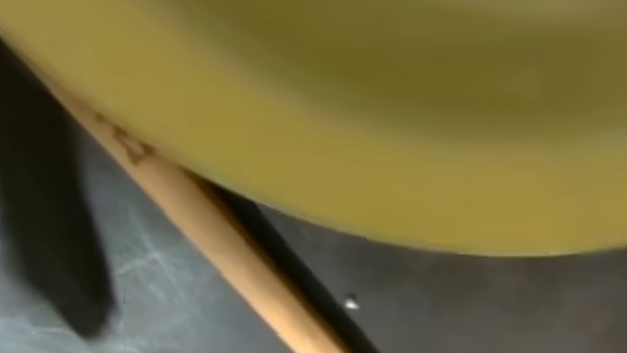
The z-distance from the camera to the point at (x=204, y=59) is 85mm.
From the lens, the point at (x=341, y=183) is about 87mm away.
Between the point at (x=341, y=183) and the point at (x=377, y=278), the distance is 30mm.
